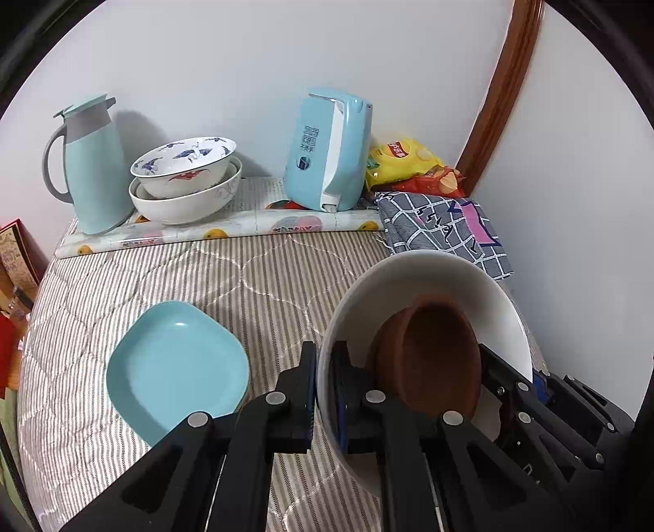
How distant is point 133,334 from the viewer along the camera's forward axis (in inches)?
8.22

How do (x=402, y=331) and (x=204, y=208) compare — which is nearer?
(x=402, y=331)

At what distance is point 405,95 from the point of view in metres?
0.409

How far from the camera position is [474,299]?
5.12 inches

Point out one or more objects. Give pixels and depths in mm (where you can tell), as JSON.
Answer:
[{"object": "teal square plate", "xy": [176, 364], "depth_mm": 223}, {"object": "large white bowl", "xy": [429, 278], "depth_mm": 129}, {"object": "light blue kettle", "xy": [331, 152], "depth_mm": 335}, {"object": "pale green jug", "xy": [94, 164]}, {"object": "smaller brown bowl", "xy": [433, 360], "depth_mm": 126}]

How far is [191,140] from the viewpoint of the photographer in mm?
368

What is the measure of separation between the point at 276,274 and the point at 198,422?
10.98 inches

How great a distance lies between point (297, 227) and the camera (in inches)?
14.74

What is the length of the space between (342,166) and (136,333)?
0.321 meters

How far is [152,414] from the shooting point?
186 mm

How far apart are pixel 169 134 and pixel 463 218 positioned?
58.3 centimetres

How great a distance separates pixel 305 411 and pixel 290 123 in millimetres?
499

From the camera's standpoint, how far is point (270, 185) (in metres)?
0.466

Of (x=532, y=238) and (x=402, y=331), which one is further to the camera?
(x=532, y=238)

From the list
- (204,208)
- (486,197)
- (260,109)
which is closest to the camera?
(204,208)

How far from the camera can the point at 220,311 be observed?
0.285 metres

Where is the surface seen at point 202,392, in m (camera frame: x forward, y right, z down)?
(0.216, -0.121, 0.108)

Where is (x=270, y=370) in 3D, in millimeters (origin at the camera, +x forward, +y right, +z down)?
(256, -56, 92)
